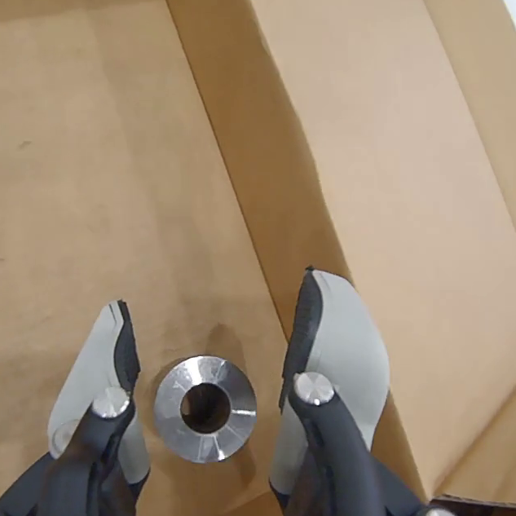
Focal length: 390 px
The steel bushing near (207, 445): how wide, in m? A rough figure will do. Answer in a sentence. The real-world width of the steel bushing near (207, 445) is close to 0.04 meters.
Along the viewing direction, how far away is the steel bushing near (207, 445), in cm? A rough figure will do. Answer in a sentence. The steel bushing near (207, 445) lies at roughly 14 centimeters from the camera.
